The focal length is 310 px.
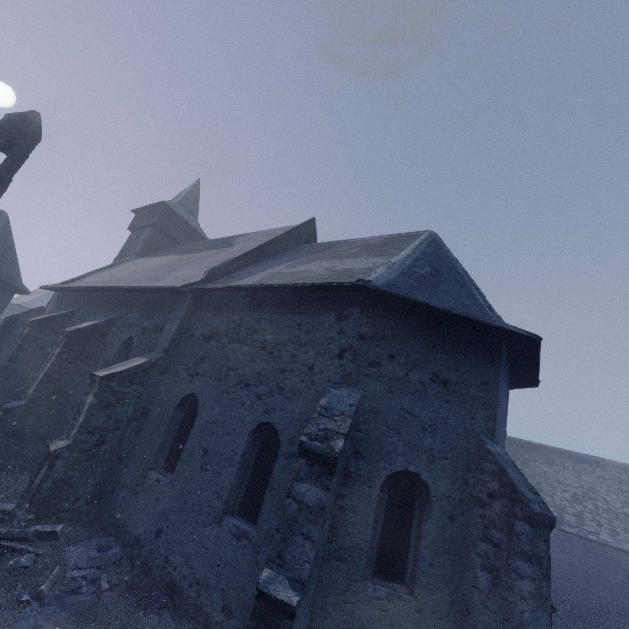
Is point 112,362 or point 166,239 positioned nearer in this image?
point 112,362

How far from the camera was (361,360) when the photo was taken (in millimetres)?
6555

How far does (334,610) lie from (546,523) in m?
3.80

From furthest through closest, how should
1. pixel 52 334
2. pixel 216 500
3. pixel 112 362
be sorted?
pixel 52 334 > pixel 112 362 > pixel 216 500

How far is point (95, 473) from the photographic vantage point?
817 cm

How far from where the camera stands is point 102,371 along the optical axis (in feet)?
28.0

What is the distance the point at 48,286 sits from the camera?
54.4 ft

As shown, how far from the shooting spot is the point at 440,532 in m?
5.73

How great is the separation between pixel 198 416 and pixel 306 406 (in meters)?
3.26

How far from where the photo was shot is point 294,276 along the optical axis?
9.04 metres

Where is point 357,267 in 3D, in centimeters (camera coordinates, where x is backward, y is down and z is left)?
(-848, -126, -115)

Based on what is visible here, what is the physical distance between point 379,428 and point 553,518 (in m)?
3.13

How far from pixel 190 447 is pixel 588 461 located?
115 ft

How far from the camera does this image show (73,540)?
7.66 metres

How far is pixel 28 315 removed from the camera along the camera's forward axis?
17016mm

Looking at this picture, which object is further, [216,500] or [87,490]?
[87,490]

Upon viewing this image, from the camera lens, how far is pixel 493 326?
21.0 feet

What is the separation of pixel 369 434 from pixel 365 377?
1093 millimetres

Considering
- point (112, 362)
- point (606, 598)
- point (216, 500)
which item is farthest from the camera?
point (606, 598)

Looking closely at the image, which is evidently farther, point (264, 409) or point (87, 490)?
point (87, 490)

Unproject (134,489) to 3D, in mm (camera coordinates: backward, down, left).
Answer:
(-8078, 4506, 4632)

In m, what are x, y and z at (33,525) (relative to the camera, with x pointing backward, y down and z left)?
(-7.19, 4.82, 6.42)

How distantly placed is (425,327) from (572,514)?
27514 millimetres
